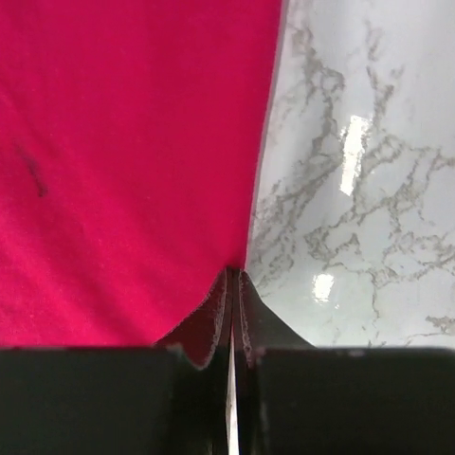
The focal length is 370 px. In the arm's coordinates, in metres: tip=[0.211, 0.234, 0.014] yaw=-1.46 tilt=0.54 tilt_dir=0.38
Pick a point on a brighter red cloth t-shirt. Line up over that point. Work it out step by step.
Brighter red cloth t-shirt: pixel (100, 123)
Going straight down, the gripper lands at: (234, 278)
Error right in the picture ≈ -0.049 m
Error up in the picture ≈ 0.061 m
Picture right, in the arm's axes = (cos(yaw), sin(yaw)) = (cos(-1.46), sin(-1.46)) = (0.111, -0.994)
Picture up, in the arm's axes = (-sin(yaw), cos(yaw)) = (0.994, 0.111)
Move = error right × picture right + error up × picture up = -0.049 × (0.111, -0.994) + 0.061 × (0.994, 0.111) = (0.055, 0.055) m
Goal = tip + move = (0.211, 0.234) + (0.055, 0.055) = (0.266, 0.289) m
Distance to move = √(0.055² + 0.055²) = 0.078 m
Lined up already (within 0.02 m)? 0.078 ≥ 0.02, so no
